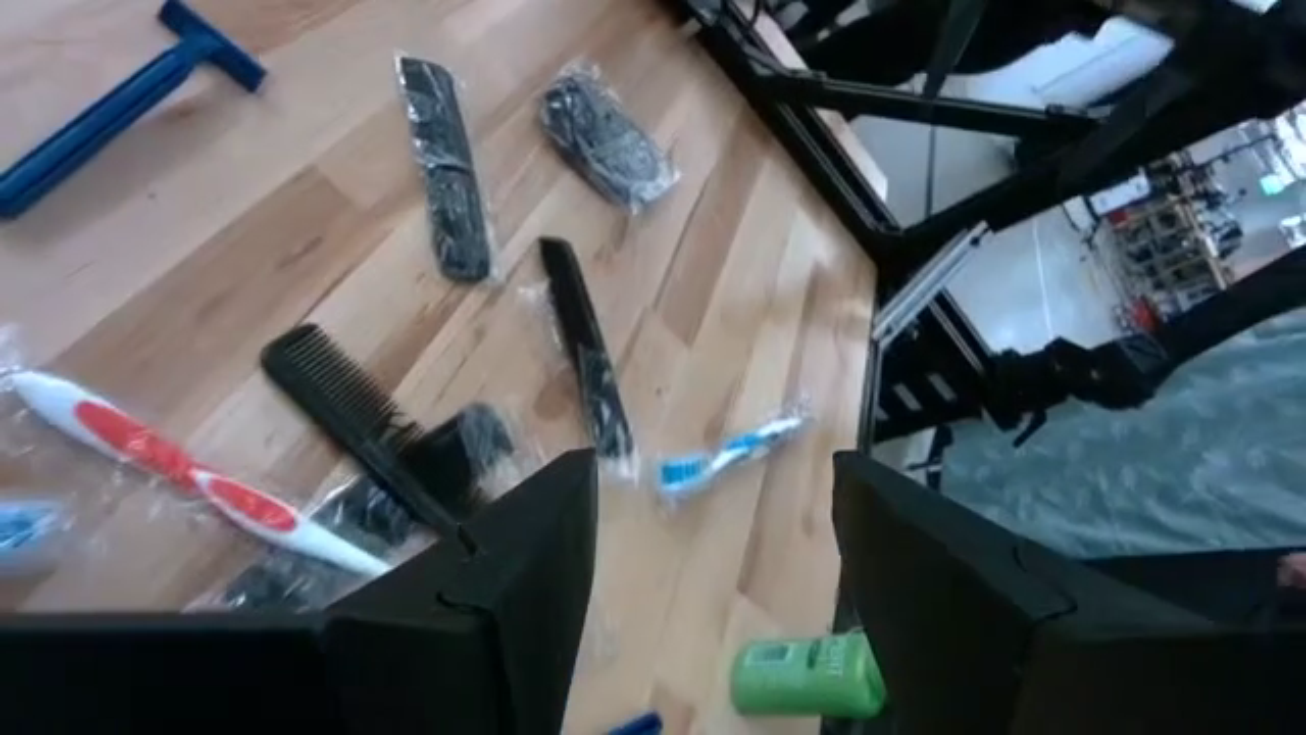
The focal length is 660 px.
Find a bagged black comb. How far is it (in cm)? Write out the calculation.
Position in the image: (568, 295)
Edge pixels: (554, 239), (618, 456)
Span in the image = √((618 - 554)² + (456 - 239)²) = 226 px
Actual span ≈ 12.7 cm
Depth = focal length · actual span / span in the image = 660 · 12.7 / 226 = 37.1 cm
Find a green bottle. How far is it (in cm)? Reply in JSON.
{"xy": [809, 676], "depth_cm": 32.5}
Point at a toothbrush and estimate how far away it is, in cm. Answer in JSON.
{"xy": [66, 405], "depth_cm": 19.9}
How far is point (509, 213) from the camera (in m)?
0.361
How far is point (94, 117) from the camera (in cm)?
22.7
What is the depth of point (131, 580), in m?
0.201
